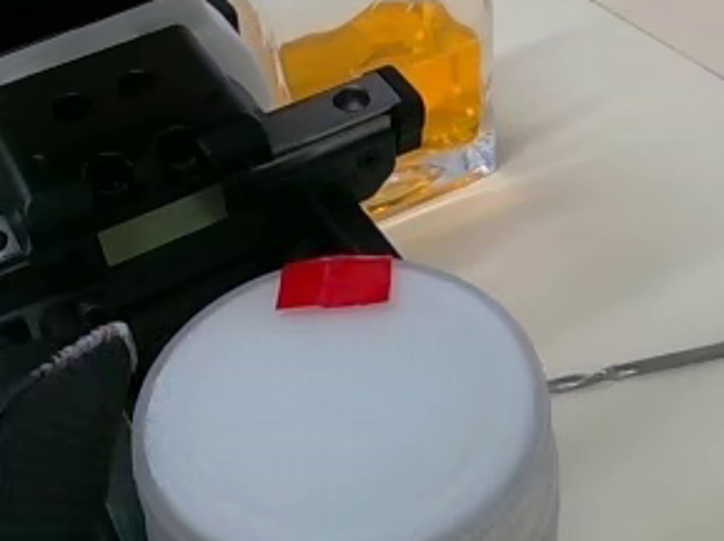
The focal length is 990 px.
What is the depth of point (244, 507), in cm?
8.2
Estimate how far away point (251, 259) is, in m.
0.150
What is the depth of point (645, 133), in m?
0.424
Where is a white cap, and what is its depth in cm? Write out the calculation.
Pixel: (344, 407)
Endpoints: (143, 503), (555, 469)
Size in pixels = √((555 - 143)² + (503 - 469)²) = 413 px
Real size ≈ 3.6 cm
Distance = focal length · real size / size in pixels = 990 · 3.6 / 413 = 8.6 cm
